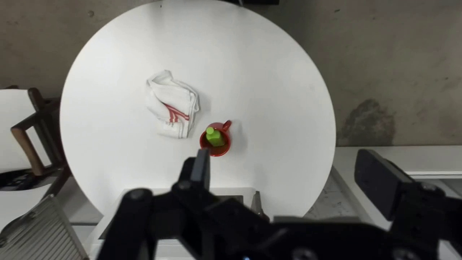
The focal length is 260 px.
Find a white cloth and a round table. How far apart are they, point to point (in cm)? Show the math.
White cloth: at (173, 99), depth ≈ 55.8 cm
Round table: at (274, 90), depth ≈ 57.4 cm
Gap across the image ≈ 21.7 cm
Depth gap = 57.4 - 55.8 = 1.6 cm
Total distance = sqrt(gap across the image^2 + depth gap^2) = sqrt(21.7^2 + 1.6^2) = 21.8 cm
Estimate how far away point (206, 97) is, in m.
0.58
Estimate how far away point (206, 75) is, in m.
0.57
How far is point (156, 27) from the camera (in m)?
0.54
